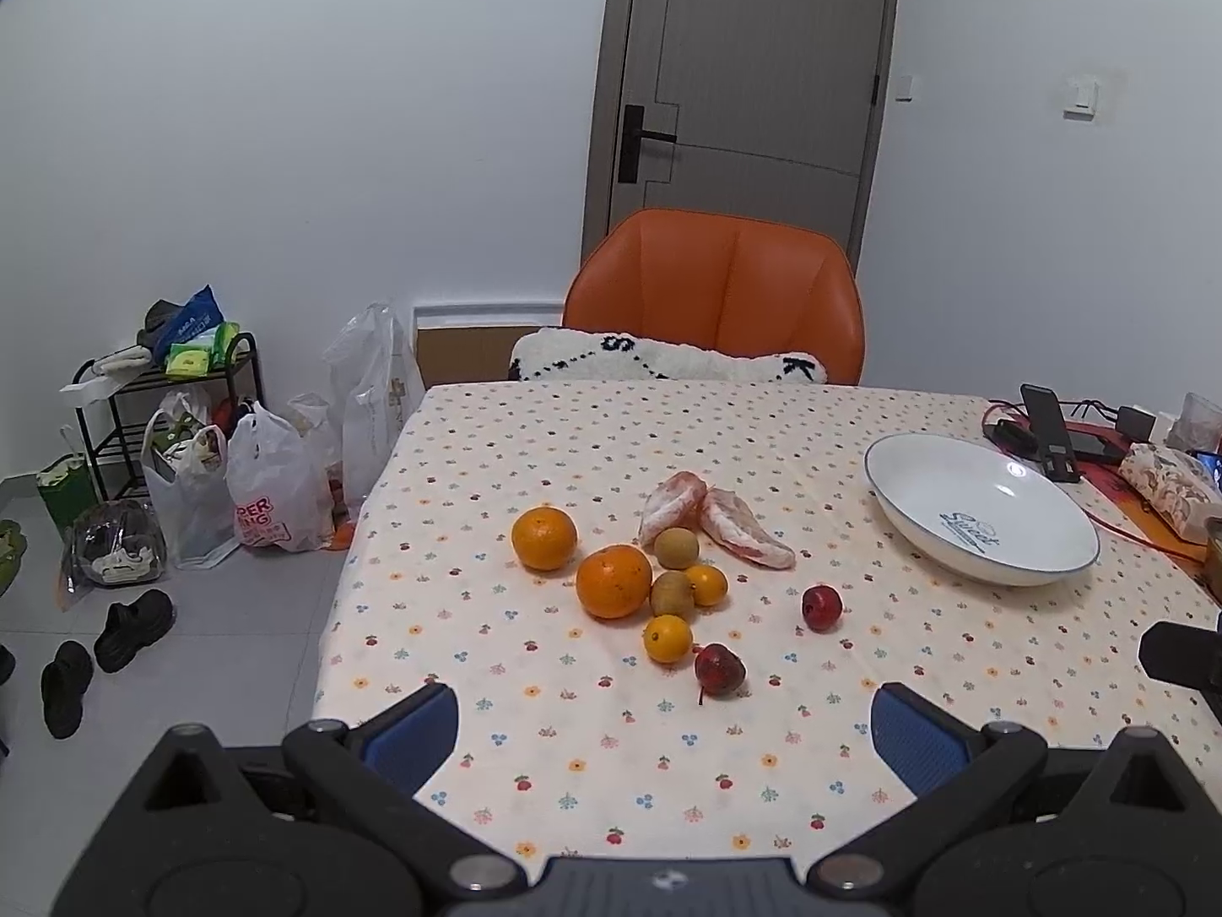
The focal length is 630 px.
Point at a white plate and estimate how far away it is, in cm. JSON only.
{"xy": [977, 510], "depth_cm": 50.1}
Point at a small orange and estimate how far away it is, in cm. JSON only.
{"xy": [546, 533], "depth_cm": 36.9}
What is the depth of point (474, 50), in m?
1.26
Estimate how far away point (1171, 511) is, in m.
0.54
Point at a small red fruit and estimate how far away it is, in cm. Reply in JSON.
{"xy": [823, 605], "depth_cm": 35.8}
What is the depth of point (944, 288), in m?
1.49
